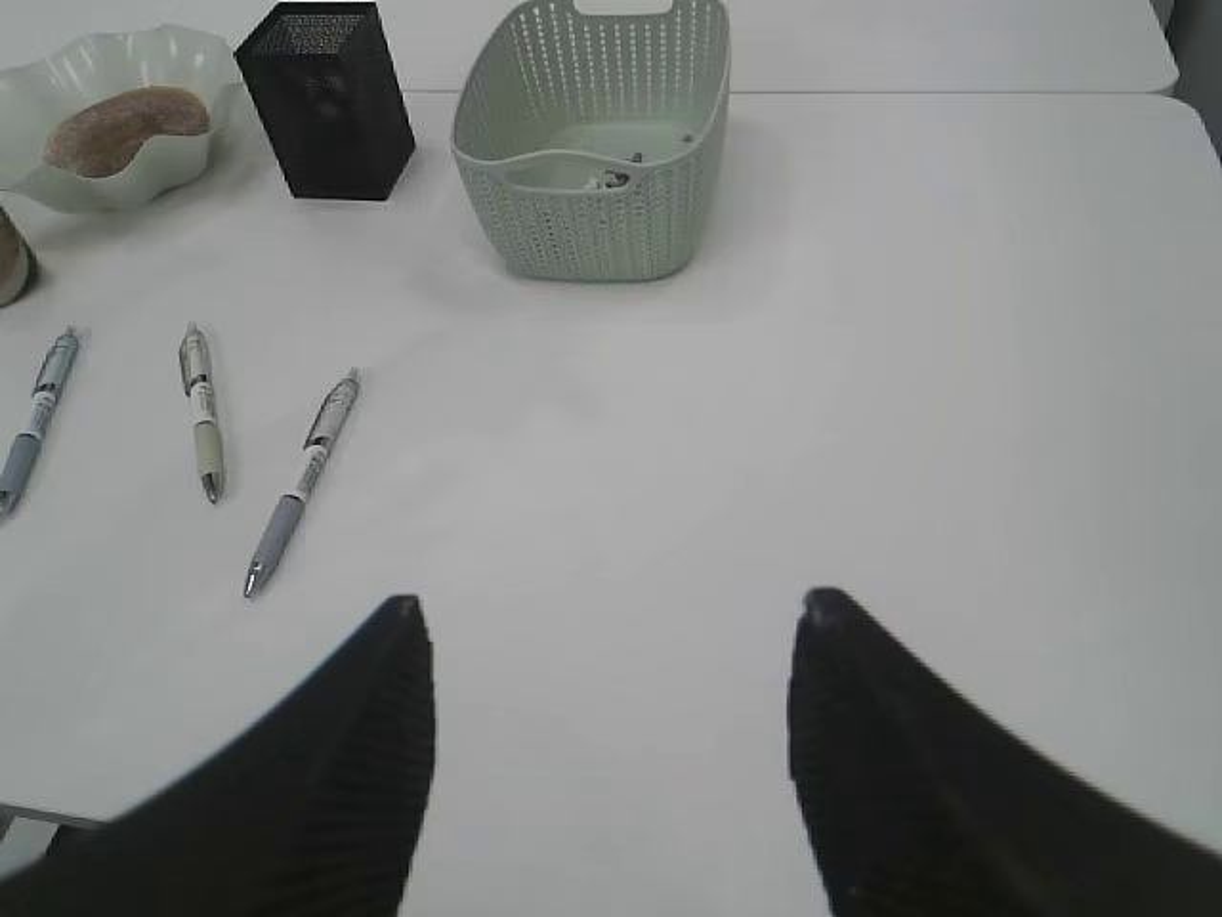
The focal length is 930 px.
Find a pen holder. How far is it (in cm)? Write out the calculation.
Location: (316, 65)
Edge pixels: (262, 121), (396, 83)
Size in pixels = sqrt((396 - 262)**2 + (121 - 83)**2) = 139 px
Real size ~ 9.3 cm
Depth = focal length * real size / size in pixels = 930 * 9.3 / 139 = 62.2 cm
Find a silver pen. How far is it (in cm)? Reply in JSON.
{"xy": [333, 411], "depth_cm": 51.4}
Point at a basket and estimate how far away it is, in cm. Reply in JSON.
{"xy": [592, 115], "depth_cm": 69.2}
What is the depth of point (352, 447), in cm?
50.8
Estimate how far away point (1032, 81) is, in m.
0.68
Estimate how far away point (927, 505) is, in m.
0.45
